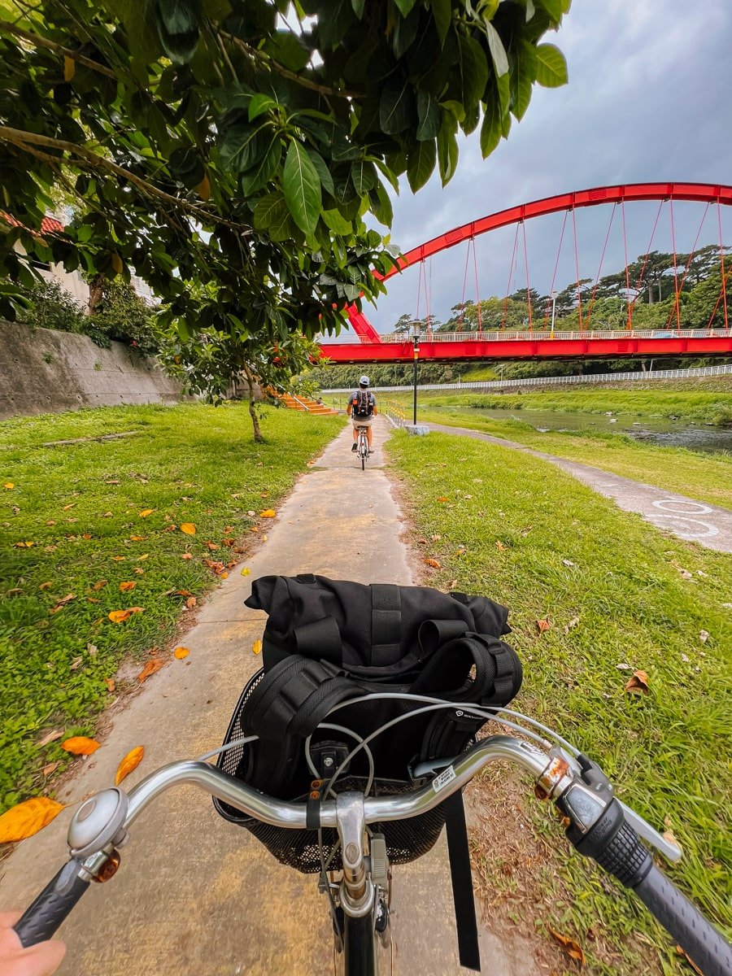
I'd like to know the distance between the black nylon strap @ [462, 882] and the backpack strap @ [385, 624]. 36.3 centimetres
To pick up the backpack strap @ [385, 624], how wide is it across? 4.4 centimetres
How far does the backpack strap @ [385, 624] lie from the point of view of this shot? 67.2 centimetres
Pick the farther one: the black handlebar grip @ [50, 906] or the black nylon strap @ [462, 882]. the black nylon strap
